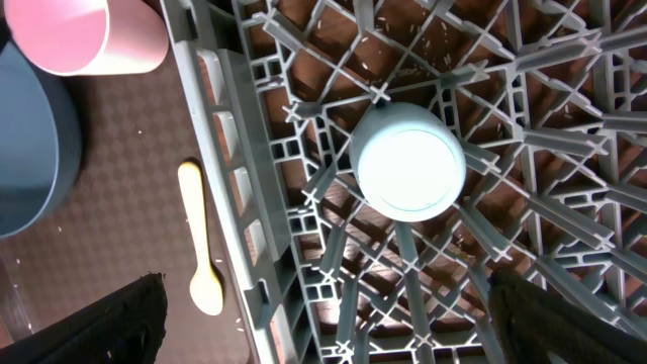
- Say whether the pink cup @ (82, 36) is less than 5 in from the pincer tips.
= No
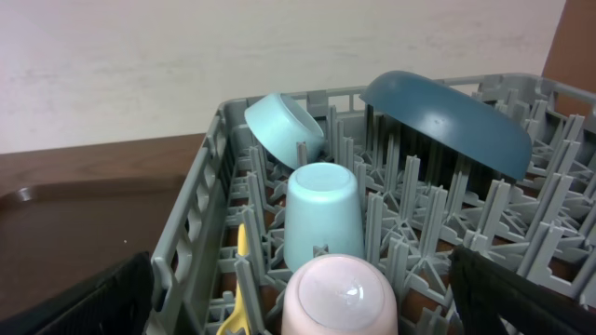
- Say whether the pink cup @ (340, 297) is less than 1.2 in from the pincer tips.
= No
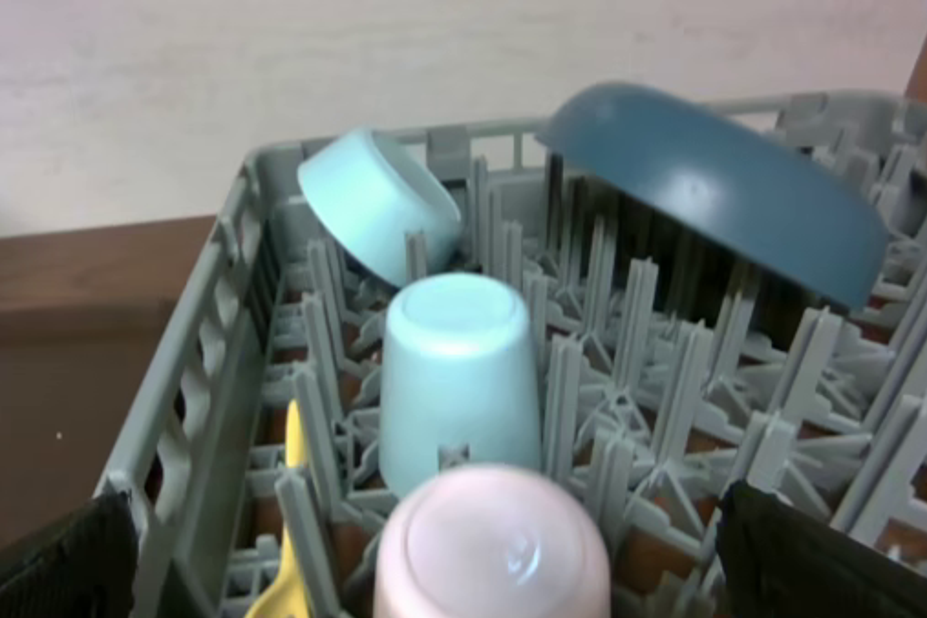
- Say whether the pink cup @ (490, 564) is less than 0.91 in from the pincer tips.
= No
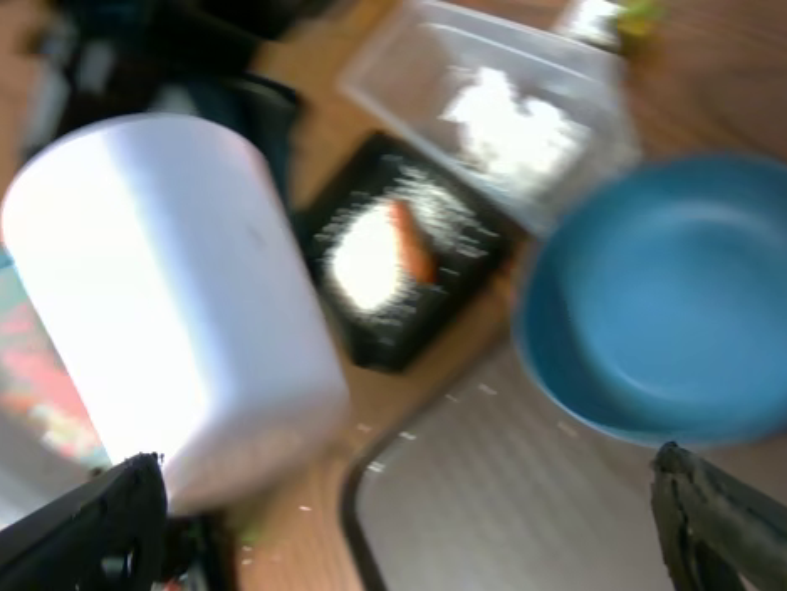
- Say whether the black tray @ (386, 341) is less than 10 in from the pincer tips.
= No
